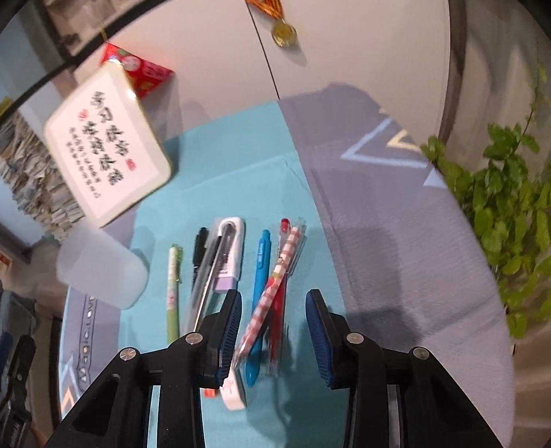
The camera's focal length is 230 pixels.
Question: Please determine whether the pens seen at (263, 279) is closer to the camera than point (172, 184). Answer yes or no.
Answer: Yes

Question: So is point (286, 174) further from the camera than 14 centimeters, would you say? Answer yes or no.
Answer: Yes

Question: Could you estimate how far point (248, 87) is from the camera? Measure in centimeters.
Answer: 50.7 centimeters

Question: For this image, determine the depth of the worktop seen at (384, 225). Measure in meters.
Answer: 0.194 meters

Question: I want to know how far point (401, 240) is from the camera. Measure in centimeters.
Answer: 18.1 centimeters

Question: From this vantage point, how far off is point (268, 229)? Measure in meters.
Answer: 0.224 meters

